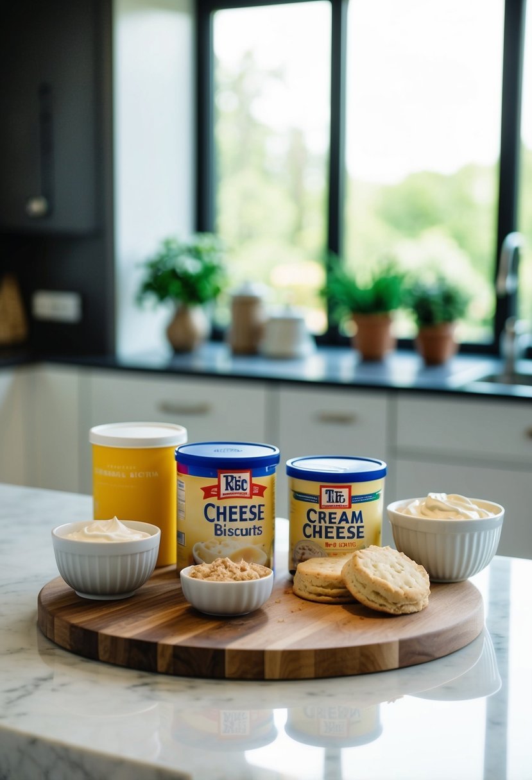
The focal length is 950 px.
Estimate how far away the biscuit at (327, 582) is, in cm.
97.3
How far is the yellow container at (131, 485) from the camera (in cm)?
108.9
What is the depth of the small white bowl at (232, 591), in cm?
91.0
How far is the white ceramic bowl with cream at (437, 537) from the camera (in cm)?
103.3
